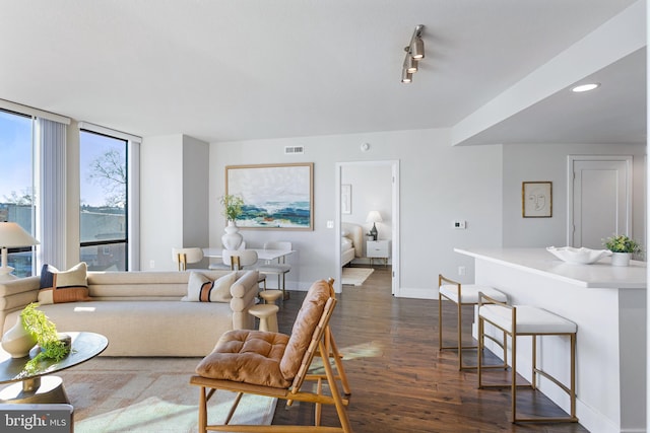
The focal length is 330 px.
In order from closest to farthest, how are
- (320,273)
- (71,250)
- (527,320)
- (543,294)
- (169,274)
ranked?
1. (527,320)
2. (543,294)
3. (169,274)
4. (71,250)
5. (320,273)

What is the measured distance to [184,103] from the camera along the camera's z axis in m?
3.91

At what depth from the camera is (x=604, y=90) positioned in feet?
8.96

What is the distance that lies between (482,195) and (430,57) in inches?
112

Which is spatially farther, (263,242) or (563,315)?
(263,242)

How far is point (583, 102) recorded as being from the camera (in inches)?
120

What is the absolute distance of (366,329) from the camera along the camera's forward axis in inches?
147

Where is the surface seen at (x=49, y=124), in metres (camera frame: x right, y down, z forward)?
(-3.46, -1.16, 4.18)

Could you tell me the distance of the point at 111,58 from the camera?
109 inches

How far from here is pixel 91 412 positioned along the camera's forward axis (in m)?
2.12

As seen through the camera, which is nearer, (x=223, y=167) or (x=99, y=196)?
(x=99, y=196)

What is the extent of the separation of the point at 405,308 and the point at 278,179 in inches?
115

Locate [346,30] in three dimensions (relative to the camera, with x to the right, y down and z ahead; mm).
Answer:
(154, -1308, 2346)

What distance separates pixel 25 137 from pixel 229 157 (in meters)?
2.72

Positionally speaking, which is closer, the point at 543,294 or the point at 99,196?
the point at 543,294

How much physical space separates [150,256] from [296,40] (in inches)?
181

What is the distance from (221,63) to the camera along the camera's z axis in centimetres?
286

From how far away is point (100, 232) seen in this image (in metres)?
5.02

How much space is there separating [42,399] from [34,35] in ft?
8.07

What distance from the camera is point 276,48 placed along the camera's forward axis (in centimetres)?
259

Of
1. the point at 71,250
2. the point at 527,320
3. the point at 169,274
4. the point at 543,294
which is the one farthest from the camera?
the point at 71,250

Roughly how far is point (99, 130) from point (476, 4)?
5045 mm

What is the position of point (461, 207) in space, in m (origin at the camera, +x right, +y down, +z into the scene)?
(2.06, -0.14, 5.03)
